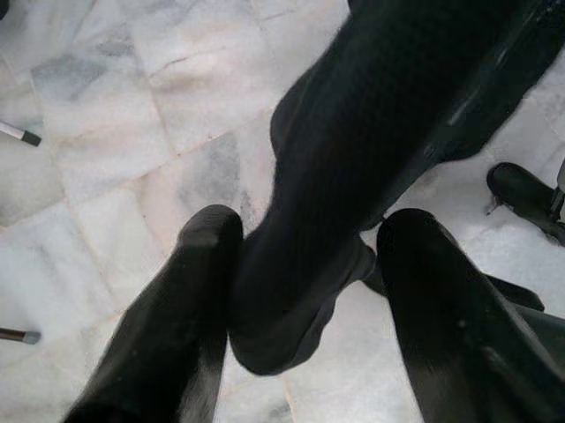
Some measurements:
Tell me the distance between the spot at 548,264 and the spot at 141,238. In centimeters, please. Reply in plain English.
In the real scene, the spot at 548,264 and the spot at 141,238 are separated by 75.3 centimeters, point to point.
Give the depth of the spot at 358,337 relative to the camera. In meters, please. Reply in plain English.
The spot at 358,337 is at a depth of 0.642 meters.
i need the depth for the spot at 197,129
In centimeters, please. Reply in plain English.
In this image, the depth of the spot at 197,129 is roughly 73.3 centimeters.
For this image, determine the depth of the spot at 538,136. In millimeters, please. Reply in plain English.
The z-distance from the camera to the spot at 538,136 is 629 millimeters.
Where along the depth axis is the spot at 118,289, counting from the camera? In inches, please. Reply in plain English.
The spot at 118,289 lies at roughly 28.7 inches from the camera.
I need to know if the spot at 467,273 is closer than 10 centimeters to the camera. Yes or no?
Yes
